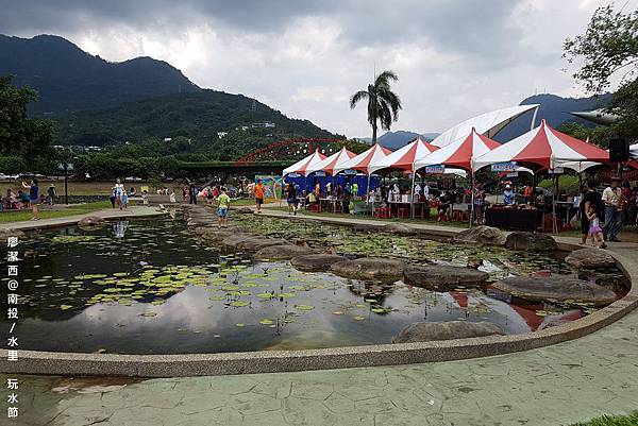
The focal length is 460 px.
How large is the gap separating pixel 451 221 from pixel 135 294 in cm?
1264

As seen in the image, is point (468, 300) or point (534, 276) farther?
point (534, 276)

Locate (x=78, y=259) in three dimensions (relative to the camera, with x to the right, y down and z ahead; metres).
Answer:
(-4.68, 0.91, 8.88)

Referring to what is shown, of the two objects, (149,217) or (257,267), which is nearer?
(257,267)

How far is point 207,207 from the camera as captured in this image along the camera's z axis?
953 inches

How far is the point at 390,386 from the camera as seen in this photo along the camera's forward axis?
326 centimetres

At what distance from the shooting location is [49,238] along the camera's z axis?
1183 cm

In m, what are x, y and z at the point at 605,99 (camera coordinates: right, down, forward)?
(10.38, -4.12, 16.53)

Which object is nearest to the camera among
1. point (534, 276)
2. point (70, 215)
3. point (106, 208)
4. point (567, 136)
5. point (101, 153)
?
point (534, 276)

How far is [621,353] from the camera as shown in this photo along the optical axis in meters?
3.95

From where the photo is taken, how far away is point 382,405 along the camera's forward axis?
298 centimetres

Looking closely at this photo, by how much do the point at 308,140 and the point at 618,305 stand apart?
192ft

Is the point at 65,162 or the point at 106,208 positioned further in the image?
the point at 65,162

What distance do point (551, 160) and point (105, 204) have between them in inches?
928

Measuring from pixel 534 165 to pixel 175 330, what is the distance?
45.7 feet

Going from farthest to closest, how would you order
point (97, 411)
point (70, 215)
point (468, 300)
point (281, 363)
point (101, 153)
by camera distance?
point (101, 153)
point (70, 215)
point (468, 300)
point (281, 363)
point (97, 411)

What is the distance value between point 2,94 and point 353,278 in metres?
23.1

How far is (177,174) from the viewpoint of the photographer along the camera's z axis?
6850 centimetres

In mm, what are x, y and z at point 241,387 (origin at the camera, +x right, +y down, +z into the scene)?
(-549, 1243, 3252)

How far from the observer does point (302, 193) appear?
28.2 meters

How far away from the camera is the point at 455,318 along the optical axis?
5.37m

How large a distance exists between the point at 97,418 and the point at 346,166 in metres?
18.2

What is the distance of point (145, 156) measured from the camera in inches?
2717
